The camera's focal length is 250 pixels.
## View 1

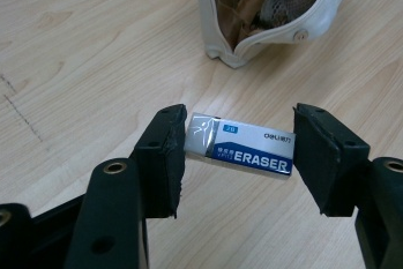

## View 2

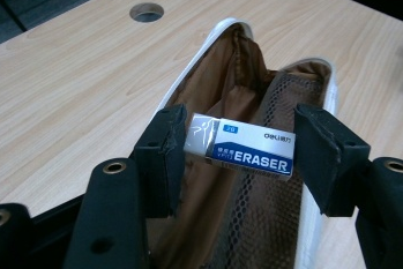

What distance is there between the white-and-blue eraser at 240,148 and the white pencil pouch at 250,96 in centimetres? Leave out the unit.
19.7
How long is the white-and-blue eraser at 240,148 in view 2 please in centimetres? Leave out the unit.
4.2
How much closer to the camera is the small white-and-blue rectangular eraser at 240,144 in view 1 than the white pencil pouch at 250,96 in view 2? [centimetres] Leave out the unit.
19.0
